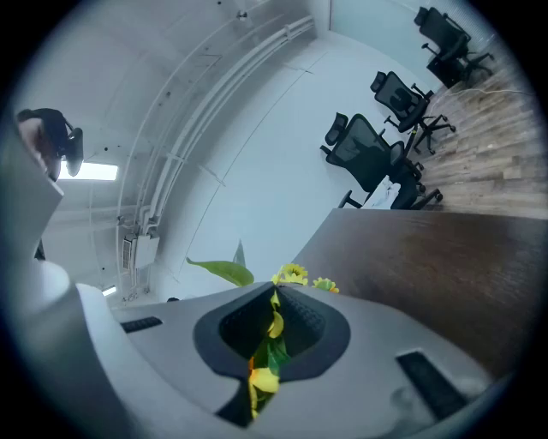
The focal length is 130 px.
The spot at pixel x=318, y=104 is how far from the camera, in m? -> 1.474
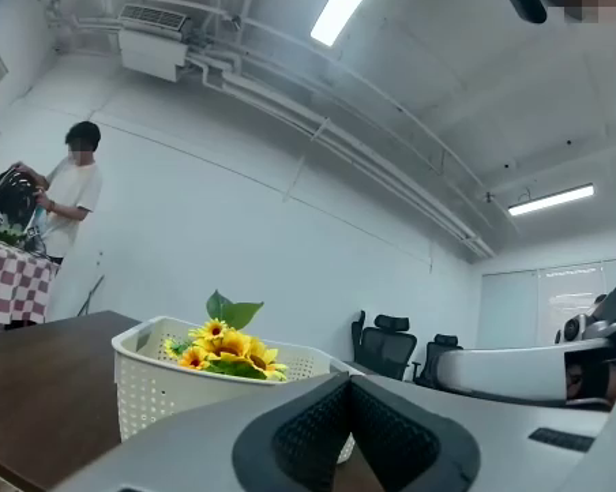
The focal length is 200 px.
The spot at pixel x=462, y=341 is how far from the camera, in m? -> 2.741
